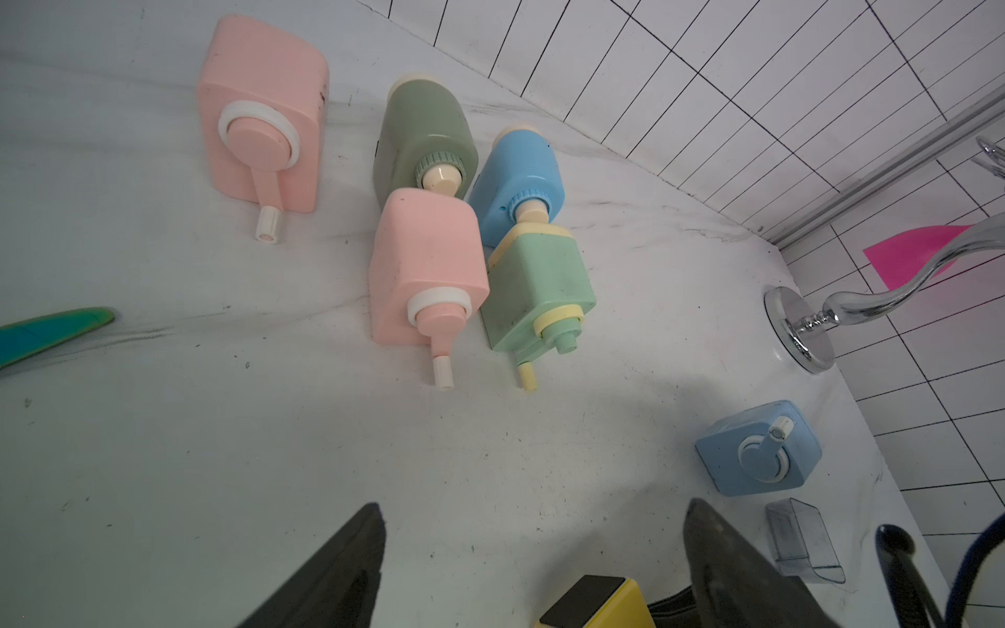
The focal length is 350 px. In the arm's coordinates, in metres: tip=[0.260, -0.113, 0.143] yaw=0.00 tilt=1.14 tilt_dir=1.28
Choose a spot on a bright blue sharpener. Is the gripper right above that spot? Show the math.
Bright blue sharpener: at (759, 450)
Going straight down, the gripper lands at: (391, 540)
Gap right in the picture: about 0.267 m
Gap up in the picture: about 0.064 m
Picture right, in the arm's axes = (cos(yaw), sin(yaw)) = (cos(0.00), sin(0.00)) = (1.000, 0.000)
Picture up, in the arm's axes = (-sin(yaw), cos(yaw)) = (0.000, 1.000)
Move = gap right * picture right + gap up * picture up = 0.267 * (1.000, 0.000) + 0.064 * (0.000, 1.000) = (0.267, 0.064) m
New position = tip + move = (0.260, -0.113) + (0.267, 0.064) = (0.527, -0.049) m
Distance to move = sqrt(0.267^2 + 0.064^2) = 0.275 m
Lined up (within 0.02 m)? 0.275 >= 0.02, so no
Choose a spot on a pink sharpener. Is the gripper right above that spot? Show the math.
Pink sharpener: at (263, 81)
Going straight down, the gripper lands at: (391, 540)
Gap right in the picture: about -0.122 m
Gap up in the picture: about 0.182 m
Picture right, in the arm's axes = (cos(yaw), sin(yaw)) = (cos(0.00), sin(0.00)) = (1.000, 0.000)
Picture up, in the arm's axes = (-sin(yaw), cos(yaw)) = (0.000, 1.000)
Move = gap right * picture right + gap up * picture up = -0.122 * (1.000, 0.000) + 0.182 * (0.000, 1.000) = (-0.122, 0.182) m
New position = tip + move = (0.260, -0.113) + (-0.122, 0.182) = (0.138, 0.069) m
Distance to move = sqrt((-0.122)^2 + 0.182^2) = 0.219 m
Lined up (within 0.02 m)? 0.219 >= 0.02, so no
